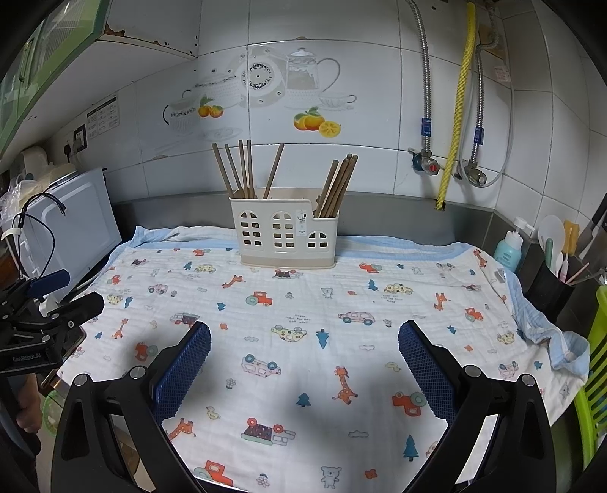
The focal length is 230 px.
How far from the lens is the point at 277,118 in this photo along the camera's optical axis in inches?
17.31

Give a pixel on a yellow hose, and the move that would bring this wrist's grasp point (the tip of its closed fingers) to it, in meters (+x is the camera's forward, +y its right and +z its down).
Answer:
(457, 102), offset (0.195, 0.321, -0.359)

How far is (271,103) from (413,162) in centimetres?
34.4

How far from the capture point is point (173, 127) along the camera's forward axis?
1.475 ft

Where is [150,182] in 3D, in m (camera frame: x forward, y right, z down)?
(0.535, -0.434, -0.213)

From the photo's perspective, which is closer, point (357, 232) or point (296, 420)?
point (296, 420)

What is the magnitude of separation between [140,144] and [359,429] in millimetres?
765

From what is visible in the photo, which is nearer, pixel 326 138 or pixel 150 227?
pixel 326 138

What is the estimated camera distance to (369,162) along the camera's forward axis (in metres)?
0.477

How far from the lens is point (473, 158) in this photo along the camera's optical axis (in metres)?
0.394

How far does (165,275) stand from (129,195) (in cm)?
35.6

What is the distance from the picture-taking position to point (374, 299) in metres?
0.381

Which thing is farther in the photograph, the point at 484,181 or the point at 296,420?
the point at 484,181

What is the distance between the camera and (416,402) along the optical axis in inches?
8.70

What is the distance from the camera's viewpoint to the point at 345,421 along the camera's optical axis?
0.213 meters

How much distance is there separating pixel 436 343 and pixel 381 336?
0.295ft

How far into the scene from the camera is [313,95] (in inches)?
15.99

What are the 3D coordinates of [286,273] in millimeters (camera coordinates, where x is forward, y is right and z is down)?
(445, -31, 29)

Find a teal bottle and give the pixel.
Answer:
(510, 247)
